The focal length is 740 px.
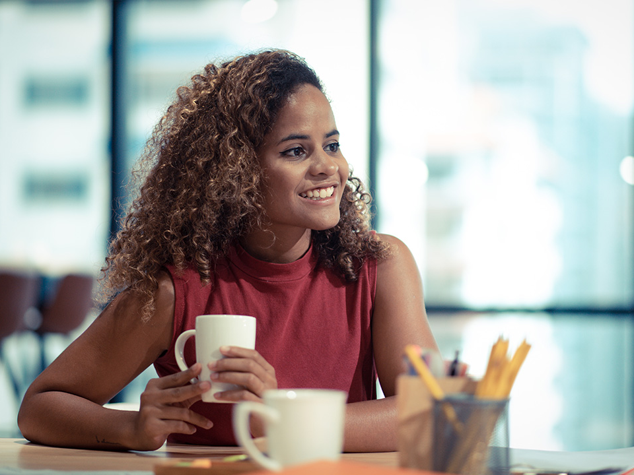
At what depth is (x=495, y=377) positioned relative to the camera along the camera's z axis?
2.31 feet

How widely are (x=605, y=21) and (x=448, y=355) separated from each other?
1.88m

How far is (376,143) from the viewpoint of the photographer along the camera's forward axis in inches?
153

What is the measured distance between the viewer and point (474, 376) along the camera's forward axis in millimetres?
734

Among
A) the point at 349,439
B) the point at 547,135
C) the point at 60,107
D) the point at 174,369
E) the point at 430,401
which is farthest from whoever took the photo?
the point at 60,107

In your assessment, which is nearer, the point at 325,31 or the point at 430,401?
the point at 430,401

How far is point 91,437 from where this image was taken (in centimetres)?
112

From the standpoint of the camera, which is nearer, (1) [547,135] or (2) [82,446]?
(2) [82,446]

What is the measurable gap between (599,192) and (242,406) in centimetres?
337

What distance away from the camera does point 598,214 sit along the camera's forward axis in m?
3.65

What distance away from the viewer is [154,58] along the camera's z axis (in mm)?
4466

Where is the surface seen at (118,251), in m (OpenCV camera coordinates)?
(-0.37, 0.03, 1.43)

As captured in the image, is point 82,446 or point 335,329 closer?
point 82,446

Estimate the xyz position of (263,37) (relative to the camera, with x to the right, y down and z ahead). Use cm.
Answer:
(-30, -113, 421)

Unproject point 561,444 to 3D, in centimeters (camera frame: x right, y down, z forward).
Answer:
(122, 103, 366)

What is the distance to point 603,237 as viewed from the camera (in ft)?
11.9

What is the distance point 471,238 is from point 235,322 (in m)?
3.04

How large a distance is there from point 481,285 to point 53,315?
236 cm

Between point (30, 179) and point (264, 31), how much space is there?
1766 mm

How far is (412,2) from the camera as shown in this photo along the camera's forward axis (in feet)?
12.9

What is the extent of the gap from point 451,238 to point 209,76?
2.55 m

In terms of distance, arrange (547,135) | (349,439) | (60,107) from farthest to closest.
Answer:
(60,107) > (547,135) > (349,439)

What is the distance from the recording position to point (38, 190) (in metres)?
4.72
